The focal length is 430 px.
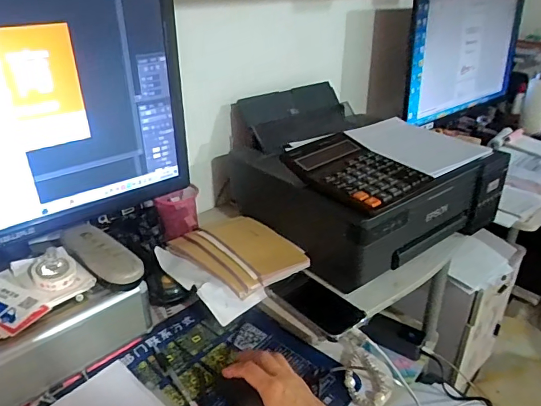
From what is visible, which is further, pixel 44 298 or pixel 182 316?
pixel 182 316

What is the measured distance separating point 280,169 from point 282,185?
0.029 m

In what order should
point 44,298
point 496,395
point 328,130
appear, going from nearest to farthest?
point 44,298 → point 328,130 → point 496,395

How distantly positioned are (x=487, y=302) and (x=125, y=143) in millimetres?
1030

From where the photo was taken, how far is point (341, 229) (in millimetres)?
637

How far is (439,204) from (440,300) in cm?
38.1

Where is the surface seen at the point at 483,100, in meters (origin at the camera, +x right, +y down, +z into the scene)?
(0.748, -0.360, 1.514)

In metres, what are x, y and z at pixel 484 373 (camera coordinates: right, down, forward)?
(0.729, 0.580, 1.468)

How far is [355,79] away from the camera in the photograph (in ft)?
3.876

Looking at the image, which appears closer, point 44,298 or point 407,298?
point 44,298

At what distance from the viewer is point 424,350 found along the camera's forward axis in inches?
39.27

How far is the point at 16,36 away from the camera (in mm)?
471

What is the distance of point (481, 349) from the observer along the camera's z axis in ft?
4.512

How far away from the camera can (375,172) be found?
2.276 feet

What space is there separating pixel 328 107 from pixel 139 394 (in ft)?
2.348

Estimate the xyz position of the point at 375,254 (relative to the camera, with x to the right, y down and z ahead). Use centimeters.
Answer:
(15.5, 7.5, 63.2)

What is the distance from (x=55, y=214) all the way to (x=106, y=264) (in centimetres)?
9.4

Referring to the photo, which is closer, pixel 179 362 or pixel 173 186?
pixel 179 362

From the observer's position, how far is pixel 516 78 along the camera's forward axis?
194.4 cm

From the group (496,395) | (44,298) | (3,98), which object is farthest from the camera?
(496,395)

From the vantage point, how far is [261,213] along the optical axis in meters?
0.816

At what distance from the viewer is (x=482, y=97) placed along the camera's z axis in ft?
4.914

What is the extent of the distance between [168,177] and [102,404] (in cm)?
32.3
